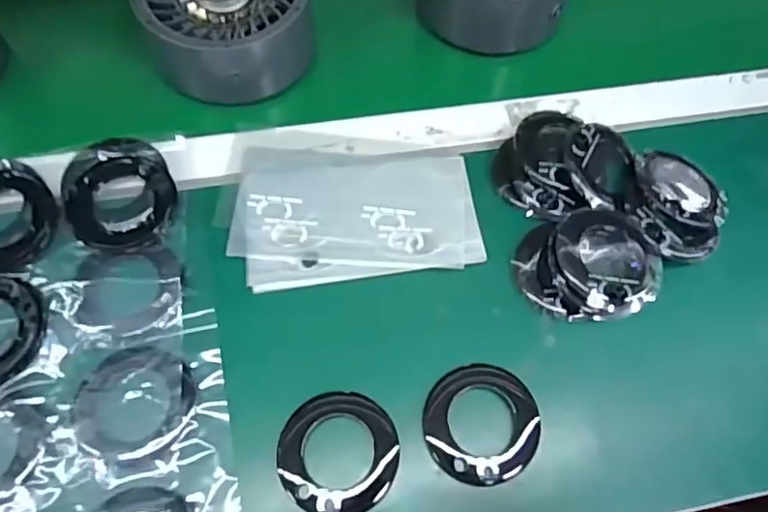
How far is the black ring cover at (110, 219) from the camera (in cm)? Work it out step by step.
Edge pixels: (60, 194), (178, 194)
Actual span ≈ 8.9 cm
Apparent span = 178 - 60 = 118 px
Focal length ≈ 590 px
Depth = focal length × actual span / apparent span = 590 × 8.9 / 118 = 44.5 cm
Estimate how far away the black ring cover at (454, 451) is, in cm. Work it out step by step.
Edge pixels: (481, 364), (481, 487)
Actual span ≈ 8.3 cm
Apparent span = 487 - 364 = 123 px
Depth = focal length × actual span / apparent span = 590 × 8.3 / 123 = 39.8 cm
